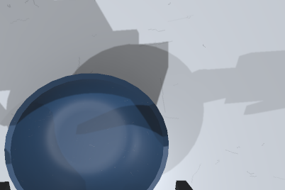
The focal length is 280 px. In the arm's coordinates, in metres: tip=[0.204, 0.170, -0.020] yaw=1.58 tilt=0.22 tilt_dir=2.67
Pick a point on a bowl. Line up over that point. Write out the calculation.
Bowl: pixel (86, 147)
Spot straight below the gripper: (91, 150)
Error right in the image ≈ -0.002 m
Error up in the image ≈ 0.002 m
Image right, in the arm's axes = (cos(yaw), sin(yaw)) = (cos(1.58), sin(1.58)) = (-0.009, 1.000)
Image up, in the arm's axes = (-sin(yaw), cos(yaw)) = (-1.000, -0.009)
Move = error right × image right + error up × image up = -0.002 × (-0.009, 1.000) + 0.002 × (-1.000, -0.009) = (-0.002, -0.002) m
Target = tip + move = (0.204, 0.170) + (-0.002, -0.002) = (0.202, 0.168) m
Distance to move = √((-0.002)² + (-0.002)²) = 0.003 m
Already lined up (within 0.02 m)? 0.003 < 0.02, so yes
